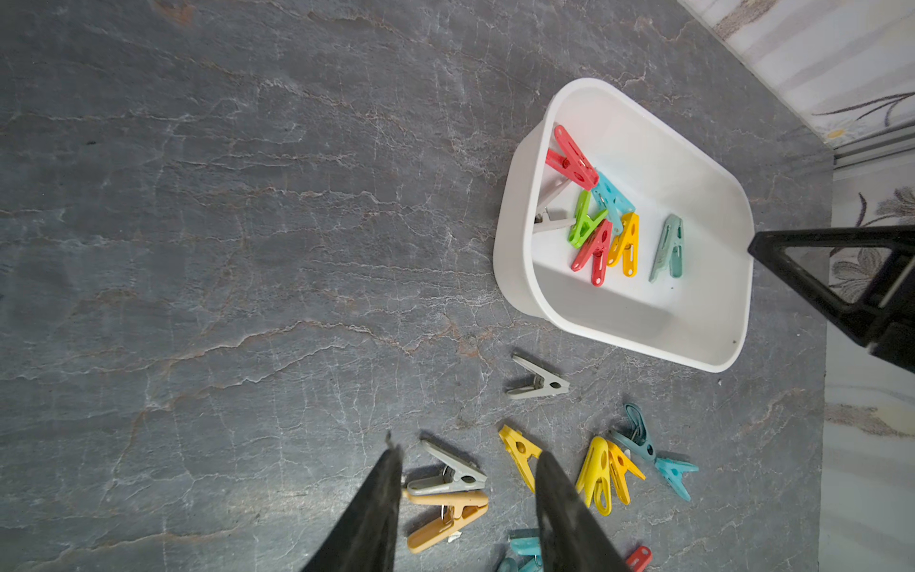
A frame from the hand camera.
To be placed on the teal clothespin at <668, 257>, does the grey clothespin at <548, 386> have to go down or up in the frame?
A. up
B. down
A. up
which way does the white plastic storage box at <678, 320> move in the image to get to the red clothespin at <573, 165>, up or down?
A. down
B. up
B. up
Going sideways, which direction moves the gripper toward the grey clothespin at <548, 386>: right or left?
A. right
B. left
A. right
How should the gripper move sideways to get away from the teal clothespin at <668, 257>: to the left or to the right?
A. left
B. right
A. left
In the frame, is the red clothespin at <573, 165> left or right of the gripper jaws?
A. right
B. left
A. right
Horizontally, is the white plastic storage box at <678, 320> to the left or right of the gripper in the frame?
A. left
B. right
B. right
